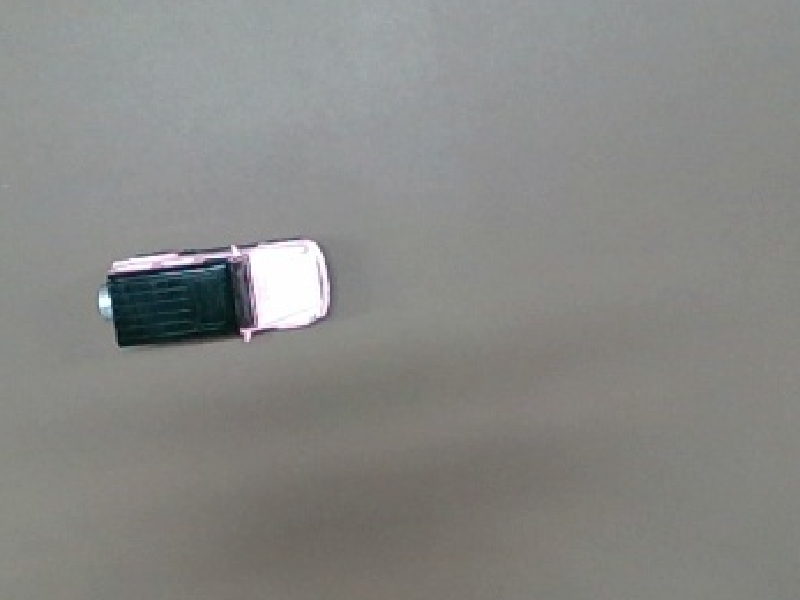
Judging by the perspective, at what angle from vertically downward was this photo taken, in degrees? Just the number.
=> 9
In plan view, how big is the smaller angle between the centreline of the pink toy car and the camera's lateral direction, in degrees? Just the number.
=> 4
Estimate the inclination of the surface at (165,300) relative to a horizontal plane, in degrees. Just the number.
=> 1
